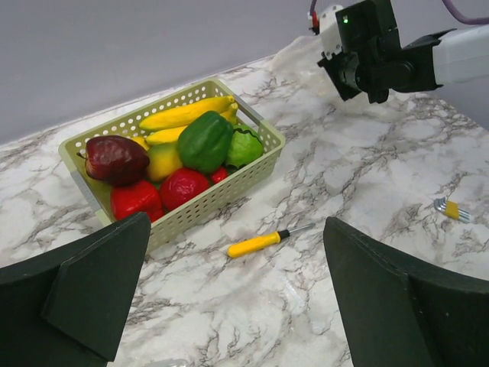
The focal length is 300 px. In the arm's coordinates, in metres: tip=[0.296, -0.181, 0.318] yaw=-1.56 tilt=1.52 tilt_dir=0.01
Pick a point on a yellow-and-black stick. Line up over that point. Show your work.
Yellow-and-black stick: at (256, 243)
Going straight down, the gripper lands at: (225, 340)
Error right in the picture ≈ 0.039 m
Error up in the picture ≈ 0.130 m
Picture right, in the arm's axes = (cos(yaw), sin(yaw)) = (cos(-1.56), sin(-1.56)) = (0.011, -1.000)
Picture up, in the arm's axes = (-sin(yaw), cos(yaw)) = (1.000, 0.011)
Move = error right × picture right + error up × picture up = 0.039 × (0.011, -1.000) + 0.130 × (1.000, 0.011) = (0.130, -0.038) m
New position = tip + move = (0.296, -0.181) + (0.130, -0.038) = (0.426, -0.219) m
Distance to move = √(0.130² + (-0.038)²) = 0.135 m
Already lined up (within 0.02 m)? 0.135 ≥ 0.02, so no
